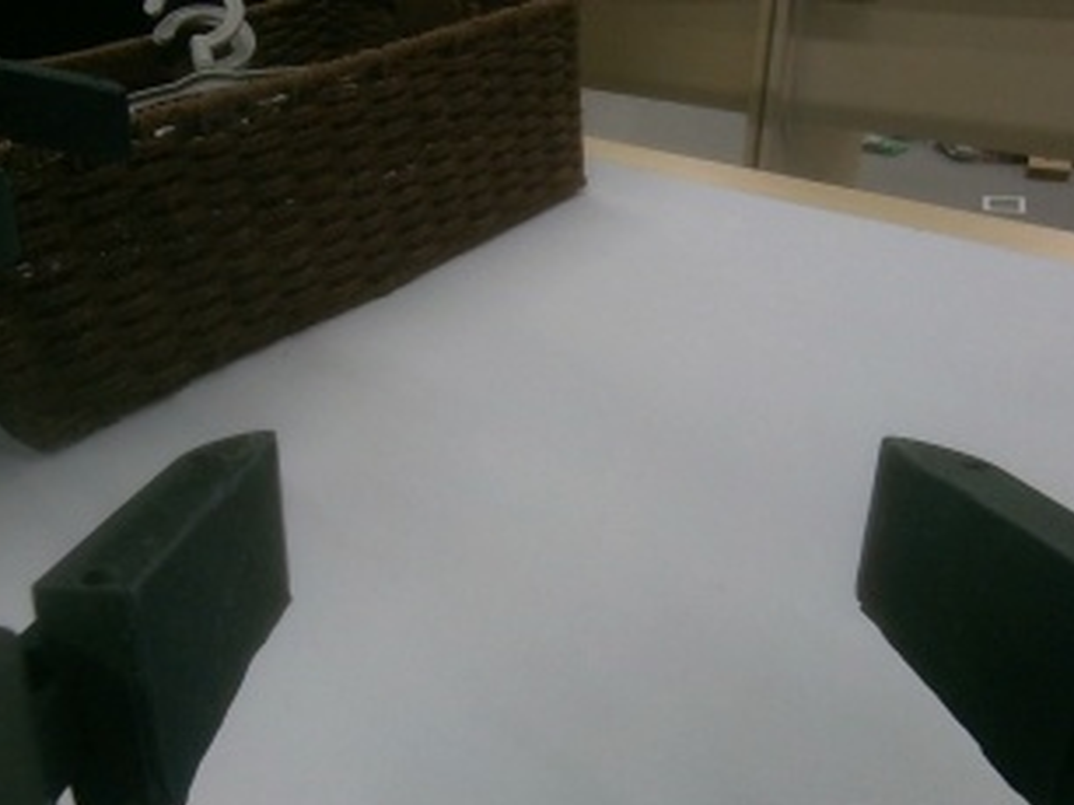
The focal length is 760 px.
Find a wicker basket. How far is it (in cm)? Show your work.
Location: (327, 176)
Edge pixels: (193, 96), (310, 323)
Apparent span = sqrt((310 - 193)**2 + (323 - 96)**2) = 255 px
Actual span ~ 11.8 cm
Depth = focal length * actual span / apparent span = 760 * 11.8 / 255 = 35.2 cm
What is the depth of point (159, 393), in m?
0.353
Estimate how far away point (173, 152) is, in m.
0.320
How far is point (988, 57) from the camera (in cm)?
135.2
